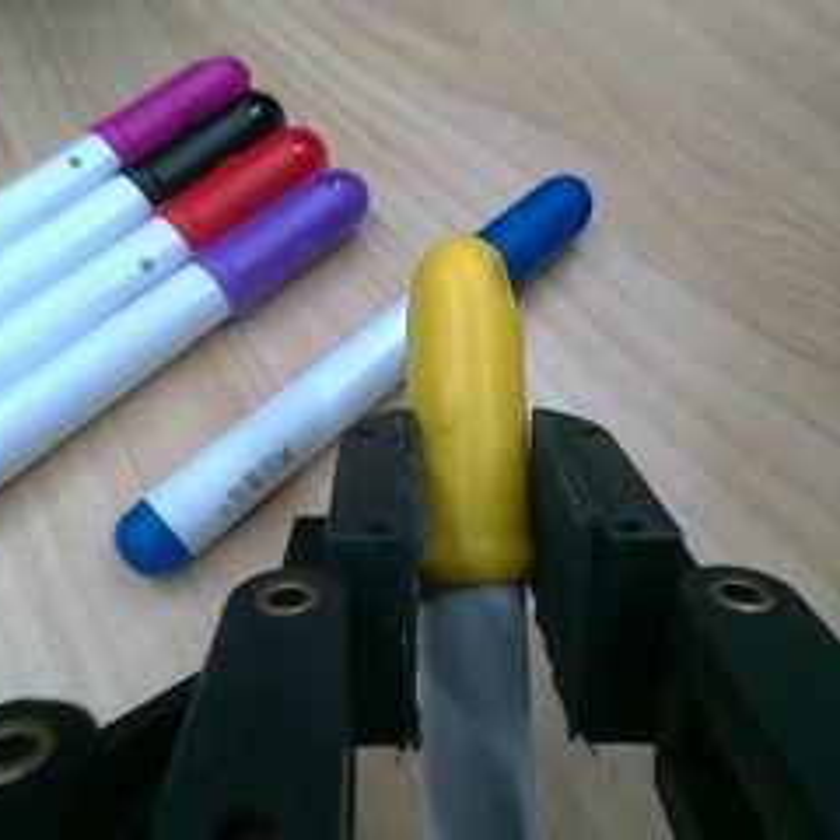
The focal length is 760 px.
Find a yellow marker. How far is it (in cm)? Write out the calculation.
Position in the image: (463, 372)
Edges: (419, 415), (524, 408)
Size in pixels = sqrt((524 - 419)^2 + (415 - 408)^2) = 105 px
Physical size: about 1.4 cm
Distance from the camera = focal length * physical size / size in pixels = 760 * 1.4 / 105 = 10.1 cm
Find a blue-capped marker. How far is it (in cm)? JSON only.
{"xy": [190, 509], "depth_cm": 14.2}
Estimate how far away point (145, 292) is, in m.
0.168
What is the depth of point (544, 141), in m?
0.214
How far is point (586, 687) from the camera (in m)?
0.075
